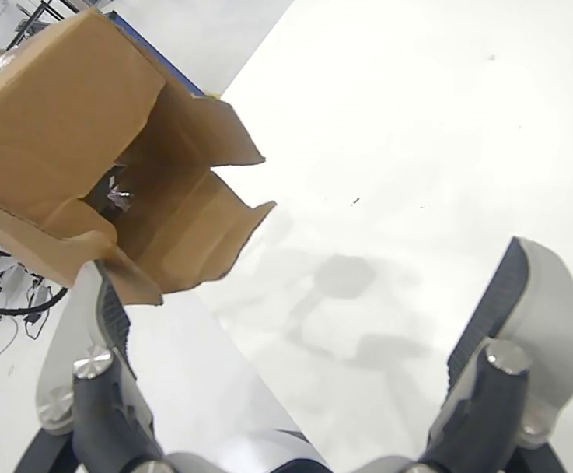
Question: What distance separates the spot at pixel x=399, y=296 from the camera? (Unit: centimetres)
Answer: 32.6 centimetres

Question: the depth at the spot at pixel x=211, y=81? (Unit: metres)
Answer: 2.642 metres

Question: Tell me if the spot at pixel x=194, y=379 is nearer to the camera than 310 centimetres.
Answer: yes

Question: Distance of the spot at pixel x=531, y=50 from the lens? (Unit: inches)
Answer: 14.4 inches

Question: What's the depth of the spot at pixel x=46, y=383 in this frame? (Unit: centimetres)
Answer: 8.4 centimetres

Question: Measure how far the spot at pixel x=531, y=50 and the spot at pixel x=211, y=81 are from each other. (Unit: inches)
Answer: 101.3 inches

